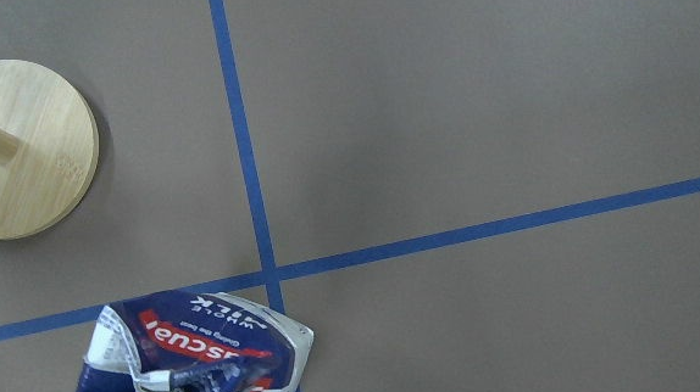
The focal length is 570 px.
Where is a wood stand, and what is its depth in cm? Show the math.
Location: (26, 126)
Endpoints: (28, 62), (28, 235)
Span in the image = 235 - 62 = 173 px
Real span ~ 12.2 cm
Distance from the camera = focal length * real span / span in the image = 570 * 12.2 / 173 = 40.2 cm
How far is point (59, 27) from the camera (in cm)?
41.3
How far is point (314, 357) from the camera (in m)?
0.391
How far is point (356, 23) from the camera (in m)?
0.414
